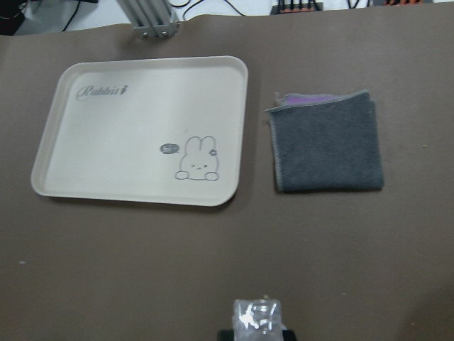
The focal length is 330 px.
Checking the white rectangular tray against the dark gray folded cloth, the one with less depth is the dark gray folded cloth.
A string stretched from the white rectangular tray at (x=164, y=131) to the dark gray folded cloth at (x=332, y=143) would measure 233 mm.
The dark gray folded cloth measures 122 mm across.
